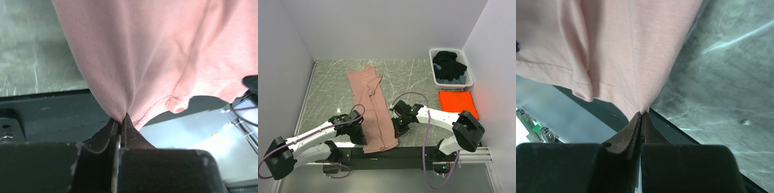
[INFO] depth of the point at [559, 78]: 8.4 inches.
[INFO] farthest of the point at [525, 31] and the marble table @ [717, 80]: The point at [525, 31].
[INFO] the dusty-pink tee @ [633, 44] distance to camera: 5.6 inches.
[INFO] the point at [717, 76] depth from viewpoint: 5.3 inches.
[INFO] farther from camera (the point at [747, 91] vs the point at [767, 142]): The point at [767, 142].
